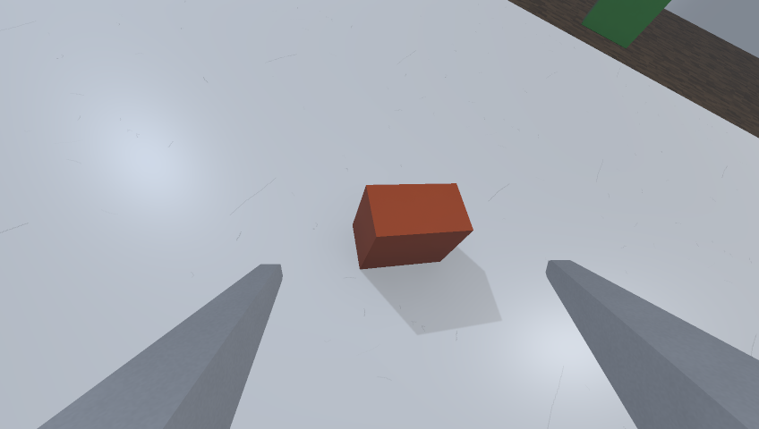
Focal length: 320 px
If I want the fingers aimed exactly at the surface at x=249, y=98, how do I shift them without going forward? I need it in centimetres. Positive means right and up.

-12, 4

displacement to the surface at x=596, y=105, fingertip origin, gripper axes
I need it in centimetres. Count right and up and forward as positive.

25, 2, 32

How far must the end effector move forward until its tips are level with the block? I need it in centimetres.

6

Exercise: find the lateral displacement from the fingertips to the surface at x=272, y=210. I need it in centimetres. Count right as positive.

-9

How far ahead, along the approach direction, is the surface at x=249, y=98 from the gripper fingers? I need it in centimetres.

18

